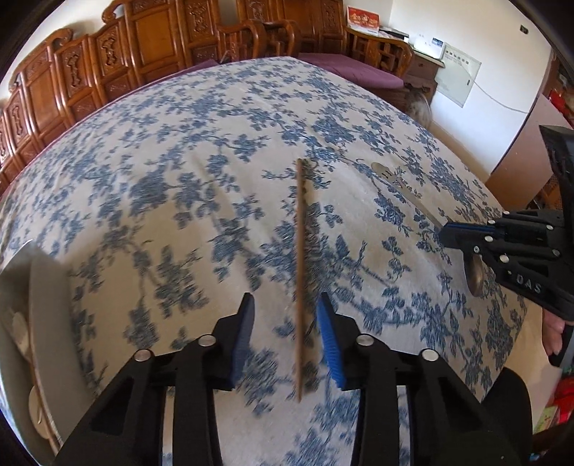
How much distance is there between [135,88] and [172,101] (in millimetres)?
862

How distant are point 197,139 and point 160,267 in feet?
0.560

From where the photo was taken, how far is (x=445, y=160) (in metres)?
0.251

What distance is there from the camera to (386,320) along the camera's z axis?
0.139 meters

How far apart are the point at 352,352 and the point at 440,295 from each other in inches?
5.01

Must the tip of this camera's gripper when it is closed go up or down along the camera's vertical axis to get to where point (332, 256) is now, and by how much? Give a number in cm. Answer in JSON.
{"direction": "up", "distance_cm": 2.5}

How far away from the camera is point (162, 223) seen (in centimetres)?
17.2

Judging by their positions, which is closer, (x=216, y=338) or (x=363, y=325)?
(x=216, y=338)

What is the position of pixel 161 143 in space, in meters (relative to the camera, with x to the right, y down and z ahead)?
(-0.165, -0.133, 0.235)

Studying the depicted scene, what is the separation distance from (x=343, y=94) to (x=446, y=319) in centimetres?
38.7

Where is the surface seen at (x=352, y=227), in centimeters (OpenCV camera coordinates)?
(5.5, -1.4, 17.8)

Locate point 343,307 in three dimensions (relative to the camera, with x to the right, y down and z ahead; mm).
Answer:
(39, 44, 144)

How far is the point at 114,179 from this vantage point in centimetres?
20.2

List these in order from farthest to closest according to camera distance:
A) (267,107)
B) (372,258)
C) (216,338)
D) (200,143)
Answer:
(267,107)
(200,143)
(372,258)
(216,338)

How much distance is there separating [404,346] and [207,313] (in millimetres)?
140

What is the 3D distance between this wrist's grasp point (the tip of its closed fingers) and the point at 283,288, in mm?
19

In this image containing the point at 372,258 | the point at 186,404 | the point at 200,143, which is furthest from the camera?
the point at 200,143

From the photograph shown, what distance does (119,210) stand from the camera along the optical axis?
17.8 cm

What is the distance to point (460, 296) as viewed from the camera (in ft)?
0.482

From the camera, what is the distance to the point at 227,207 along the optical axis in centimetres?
18.2

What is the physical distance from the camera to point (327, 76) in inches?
15.32

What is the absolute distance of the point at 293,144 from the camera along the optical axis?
233mm

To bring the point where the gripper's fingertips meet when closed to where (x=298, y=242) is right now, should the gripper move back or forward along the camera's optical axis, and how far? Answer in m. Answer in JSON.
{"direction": "forward", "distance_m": 0.038}

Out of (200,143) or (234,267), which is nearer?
(234,267)

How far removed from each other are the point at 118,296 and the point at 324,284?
0.163 meters

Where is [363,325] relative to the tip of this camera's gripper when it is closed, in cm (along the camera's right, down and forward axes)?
(5.3, 2.1, 0.7)

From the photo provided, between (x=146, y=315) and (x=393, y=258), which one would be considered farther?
(x=393, y=258)
